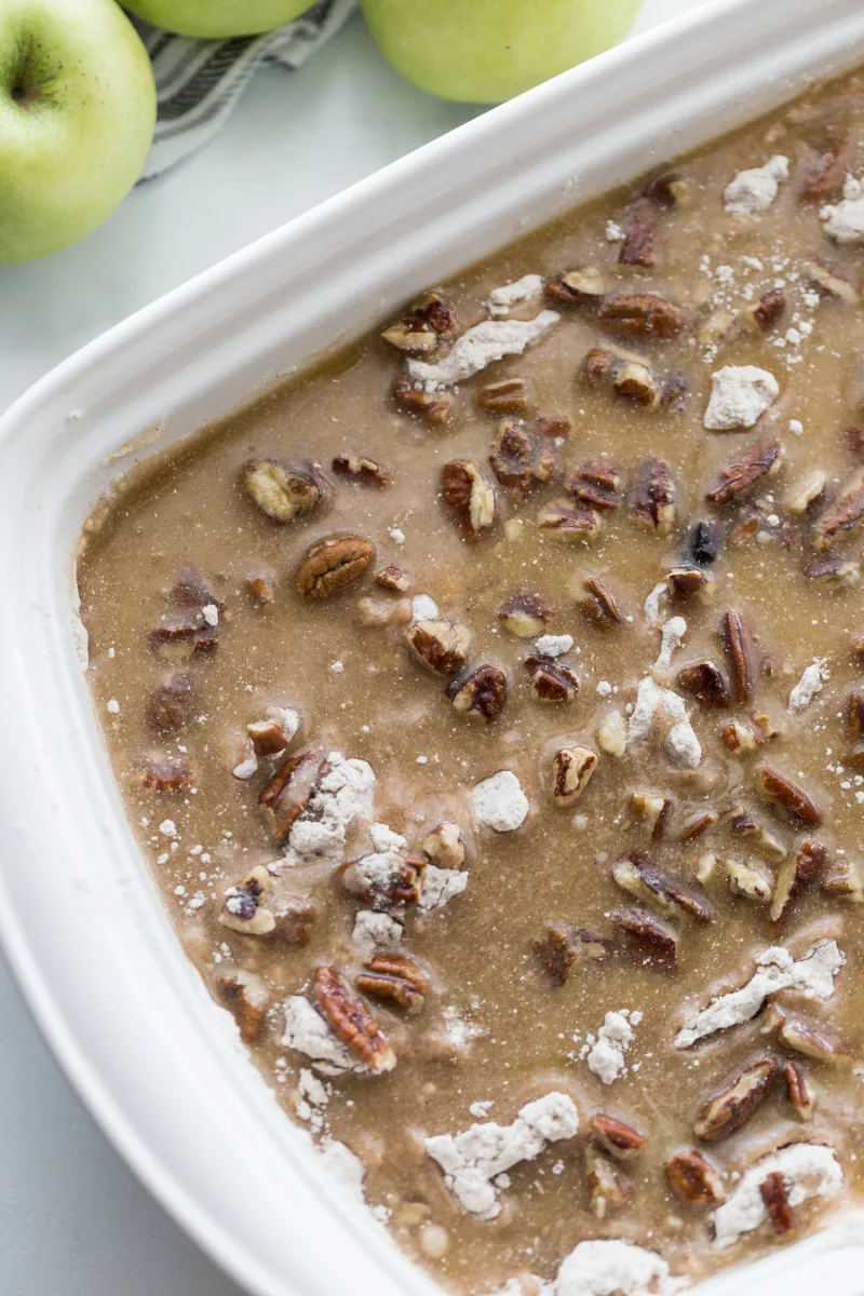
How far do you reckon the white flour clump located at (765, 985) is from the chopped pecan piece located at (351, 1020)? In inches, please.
3.8
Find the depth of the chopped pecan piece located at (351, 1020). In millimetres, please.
424
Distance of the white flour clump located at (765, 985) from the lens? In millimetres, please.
433
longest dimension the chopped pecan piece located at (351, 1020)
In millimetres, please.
28
